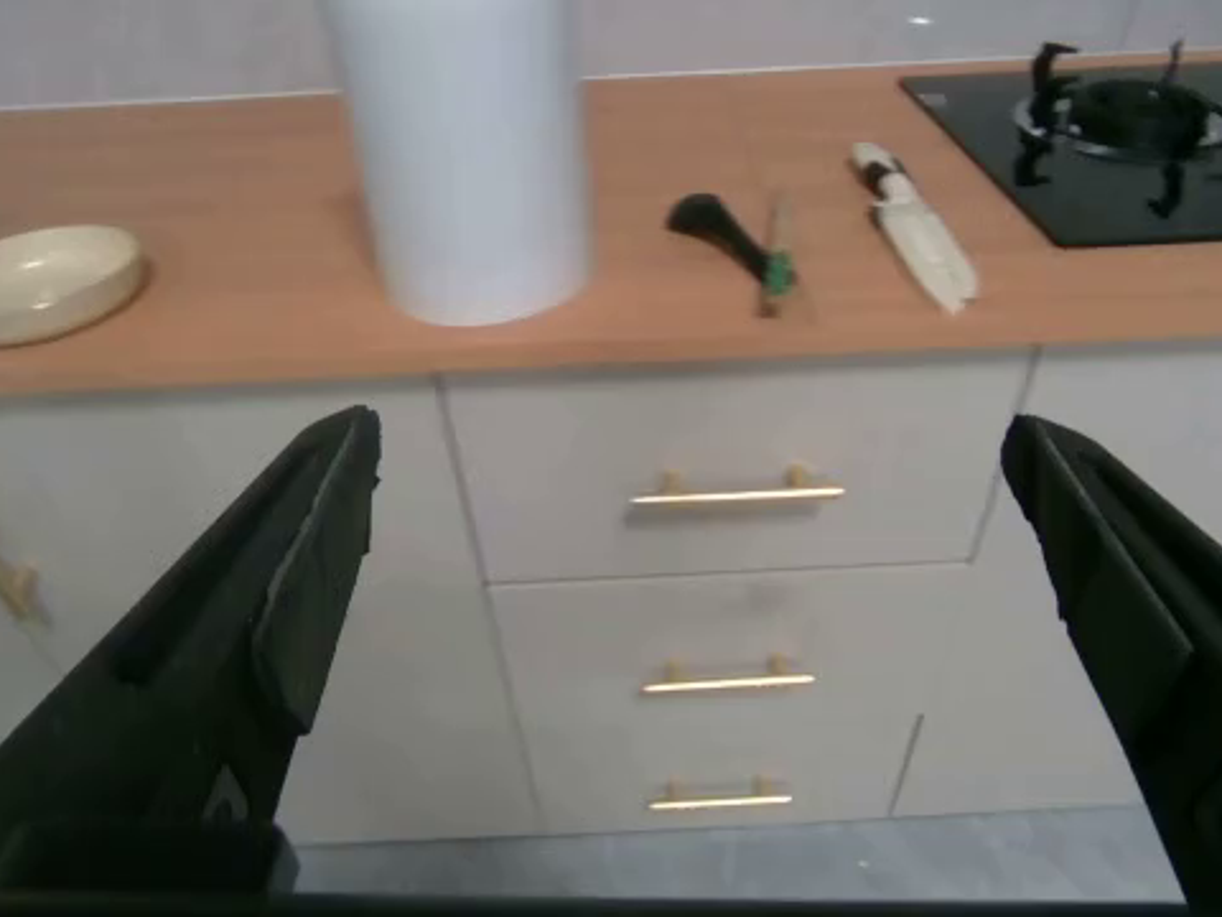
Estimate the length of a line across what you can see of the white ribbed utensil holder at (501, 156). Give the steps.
Real span ~ 11.6 cm
Edge pixels: (362, 165), (583, 152)
Span in the image = sqrt((583 - 362)**2 + (165 - 152)**2) = 221 px
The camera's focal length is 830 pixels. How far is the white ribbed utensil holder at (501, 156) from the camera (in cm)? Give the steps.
Distance = focal length * real span / span in the image = 830 * 11.6 / 221 = 43.6 cm
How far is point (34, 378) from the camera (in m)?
0.448
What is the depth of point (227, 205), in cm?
61.5
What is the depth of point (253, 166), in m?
0.683
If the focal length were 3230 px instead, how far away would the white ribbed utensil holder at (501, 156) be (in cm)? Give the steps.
Distance = focal length * real span / span in the image = 3230 * 11.6 / 221 = 169.5 cm
